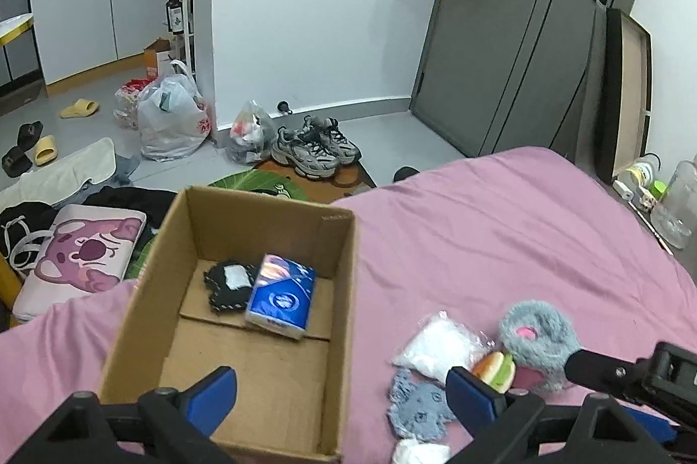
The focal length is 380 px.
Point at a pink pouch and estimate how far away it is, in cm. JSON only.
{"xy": [86, 254], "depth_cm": 76.1}
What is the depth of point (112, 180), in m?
1.064
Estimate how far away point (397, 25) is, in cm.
120.6
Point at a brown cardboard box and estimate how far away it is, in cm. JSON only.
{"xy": [286, 420], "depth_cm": 28.3}
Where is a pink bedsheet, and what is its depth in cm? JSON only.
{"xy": [467, 239], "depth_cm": 42.5}
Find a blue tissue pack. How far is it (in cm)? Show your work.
Location: (278, 306)
Edges: (254, 287), (310, 304)
Apparent size = sqrt((310 - 254)^2 + (304 - 287)^2) = 59 px
Real size ≈ 5.1 cm
Distance = focal length * real size / apparent size = 380 * 5.1 / 59 = 32.8 cm
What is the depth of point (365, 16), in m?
1.116
